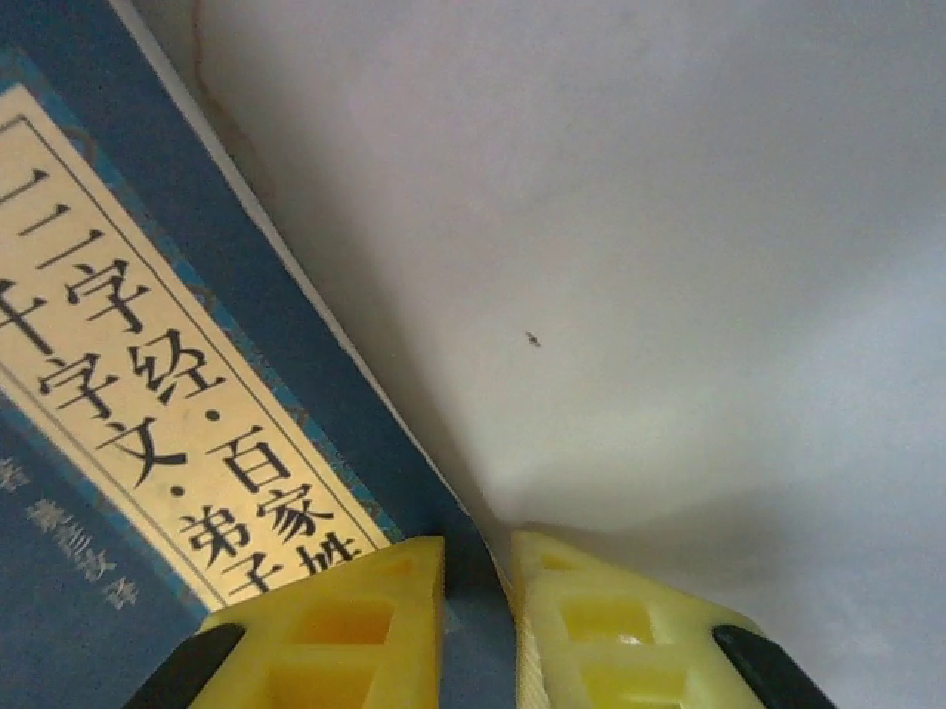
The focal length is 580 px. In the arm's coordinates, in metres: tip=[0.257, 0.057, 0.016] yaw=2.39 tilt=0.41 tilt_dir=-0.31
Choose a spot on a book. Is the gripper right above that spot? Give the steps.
Book: pixel (204, 454)
Going straight down, the gripper lands at: (479, 560)
Gap right in the picture: about -0.038 m
Gap up in the picture: about 0.020 m
Picture right, in the arm's axes = (cos(yaw), sin(yaw)) = (cos(2.39), sin(2.39)) = (-0.731, 0.683)
Picture up, in the arm's axes = (-sin(yaw), cos(yaw)) = (-0.683, -0.731)
Move = gap right * picture right + gap up * picture up = -0.038 * (-0.731, 0.683) + 0.020 * (-0.683, -0.731) = (0.014, -0.041) m
Goal = tip + move = (0.257, 0.057) + (0.014, -0.041) = (0.271, 0.016) m
Distance to move = sqrt(0.014^2 + (-0.041)^2) = 0.043 m
Lined up (within 0.02 m)? 0.043 >= 0.02, so no
